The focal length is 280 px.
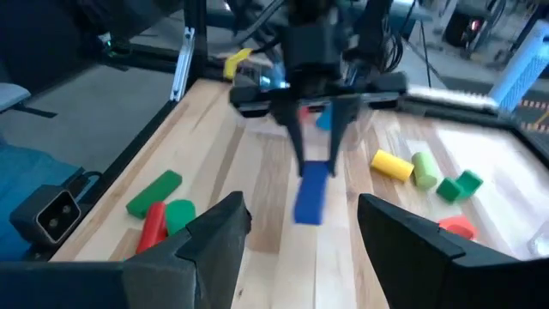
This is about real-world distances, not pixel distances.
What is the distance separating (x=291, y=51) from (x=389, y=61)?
1.331ft

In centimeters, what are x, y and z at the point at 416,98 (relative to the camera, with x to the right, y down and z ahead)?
(33.3, -13.9, 67.9)

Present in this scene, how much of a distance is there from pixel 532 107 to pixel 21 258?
2.844m

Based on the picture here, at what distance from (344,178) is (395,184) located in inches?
3.24

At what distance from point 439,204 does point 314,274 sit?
0.238m

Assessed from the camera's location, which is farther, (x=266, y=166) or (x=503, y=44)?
(x=503, y=44)

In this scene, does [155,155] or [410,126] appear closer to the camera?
[155,155]

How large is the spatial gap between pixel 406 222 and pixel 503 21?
5.101 meters

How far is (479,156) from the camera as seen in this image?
21.15 inches

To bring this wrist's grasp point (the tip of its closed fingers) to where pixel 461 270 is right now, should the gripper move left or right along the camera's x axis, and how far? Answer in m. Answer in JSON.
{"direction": "right", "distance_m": 0.026}

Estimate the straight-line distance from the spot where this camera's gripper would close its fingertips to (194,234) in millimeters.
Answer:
51

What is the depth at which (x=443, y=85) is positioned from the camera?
9.740 ft

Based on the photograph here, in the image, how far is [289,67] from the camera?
25.0 cm

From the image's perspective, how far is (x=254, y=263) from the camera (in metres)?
0.309

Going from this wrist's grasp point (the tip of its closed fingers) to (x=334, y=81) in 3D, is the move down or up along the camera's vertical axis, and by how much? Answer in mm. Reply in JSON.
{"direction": "up", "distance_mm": 93}

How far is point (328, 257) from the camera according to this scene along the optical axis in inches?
12.85

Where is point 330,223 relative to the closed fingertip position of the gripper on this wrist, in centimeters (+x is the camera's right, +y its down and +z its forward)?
(5.6, 7.1, 25.7)

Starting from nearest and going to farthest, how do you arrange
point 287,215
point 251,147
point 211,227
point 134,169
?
point 211,227 < point 287,215 < point 134,169 < point 251,147

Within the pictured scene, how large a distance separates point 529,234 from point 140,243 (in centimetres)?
51.3

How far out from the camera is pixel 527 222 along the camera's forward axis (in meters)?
0.414

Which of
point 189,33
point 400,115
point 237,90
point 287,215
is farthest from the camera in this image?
point 400,115

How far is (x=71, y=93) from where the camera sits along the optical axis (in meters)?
2.004

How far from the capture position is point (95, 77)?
2.236 metres

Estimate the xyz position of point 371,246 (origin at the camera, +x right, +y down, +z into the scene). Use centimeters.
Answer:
(3.1, 3.1, 9.5)

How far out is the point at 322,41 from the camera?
0.233 meters

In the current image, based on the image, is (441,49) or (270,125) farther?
(441,49)

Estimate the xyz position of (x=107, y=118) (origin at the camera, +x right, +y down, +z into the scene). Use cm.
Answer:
(-112.9, -23.7, 181.8)
